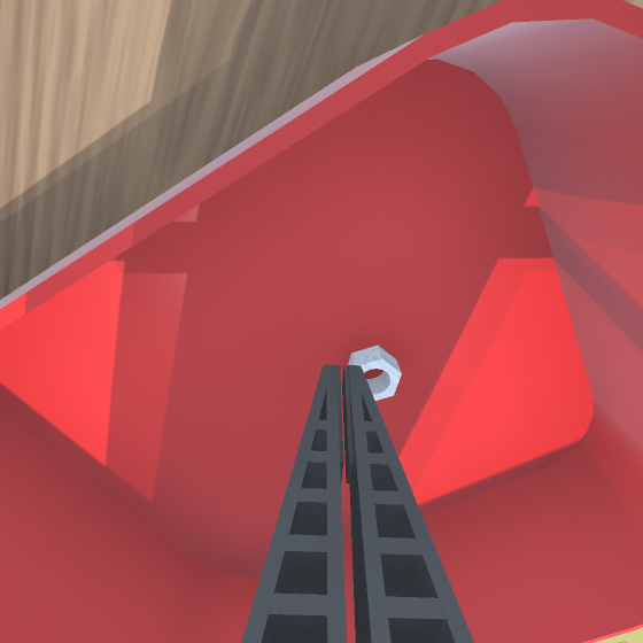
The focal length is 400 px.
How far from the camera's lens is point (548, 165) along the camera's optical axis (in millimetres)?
100

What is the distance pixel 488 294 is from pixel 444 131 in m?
0.052

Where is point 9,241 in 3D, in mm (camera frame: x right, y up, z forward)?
(-89, 23, 115)

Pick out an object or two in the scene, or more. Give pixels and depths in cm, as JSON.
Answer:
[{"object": "nut", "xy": [381, 361], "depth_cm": 12.9}, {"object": "bin", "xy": [328, 262], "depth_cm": 12.1}]

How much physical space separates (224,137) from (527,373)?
12.7 cm

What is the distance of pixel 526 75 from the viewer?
0.080 meters

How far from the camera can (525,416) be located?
0.156 m

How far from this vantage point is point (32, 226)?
0.113m

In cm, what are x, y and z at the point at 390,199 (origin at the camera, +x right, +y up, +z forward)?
(1.9, 3.4, 11.3)

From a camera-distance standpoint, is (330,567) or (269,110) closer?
(330,567)

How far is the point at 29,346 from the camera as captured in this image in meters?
0.128

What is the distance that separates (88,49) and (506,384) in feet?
0.523

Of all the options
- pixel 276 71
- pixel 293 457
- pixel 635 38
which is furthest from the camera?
pixel 293 457

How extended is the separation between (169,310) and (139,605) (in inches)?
4.59

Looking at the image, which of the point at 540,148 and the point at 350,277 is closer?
the point at 540,148

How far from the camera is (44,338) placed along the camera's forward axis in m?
0.127

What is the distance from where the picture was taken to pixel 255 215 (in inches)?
4.43

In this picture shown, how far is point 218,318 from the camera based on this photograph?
0.419 ft
